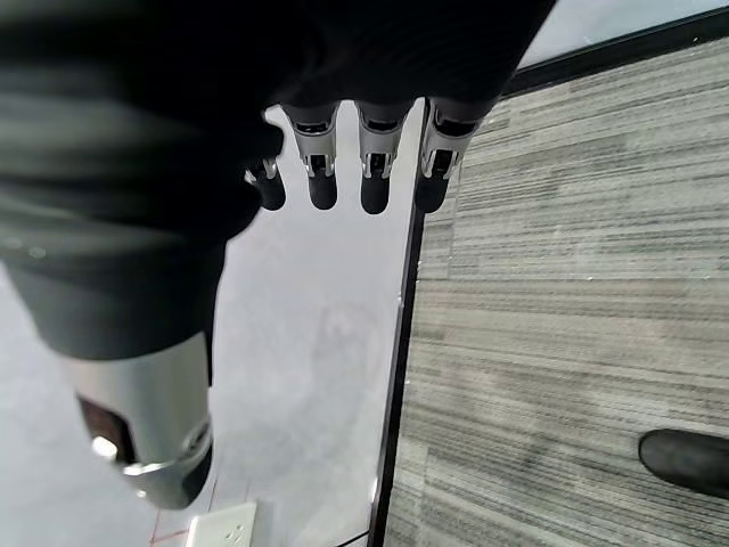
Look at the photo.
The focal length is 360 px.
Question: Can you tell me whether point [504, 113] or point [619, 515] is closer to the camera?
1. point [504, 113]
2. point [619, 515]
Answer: 2. point [619, 515]

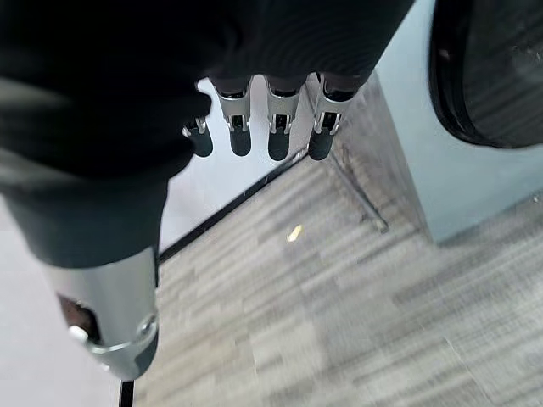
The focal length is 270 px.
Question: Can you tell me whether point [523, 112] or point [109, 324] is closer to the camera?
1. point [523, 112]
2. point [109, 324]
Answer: 2. point [109, 324]

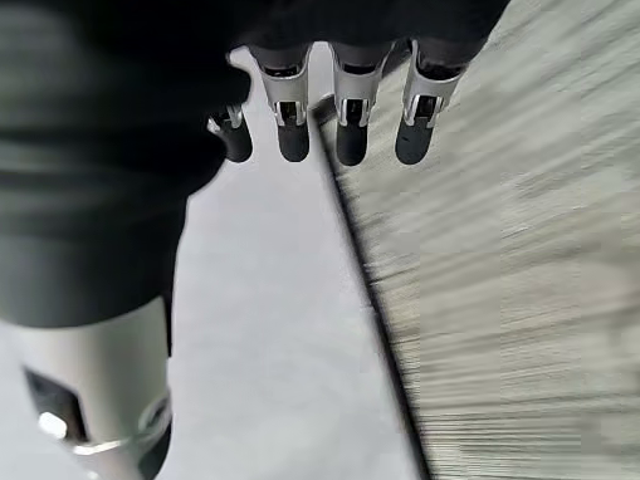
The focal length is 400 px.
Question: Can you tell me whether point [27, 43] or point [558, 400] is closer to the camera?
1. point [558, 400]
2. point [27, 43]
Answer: 2. point [27, 43]

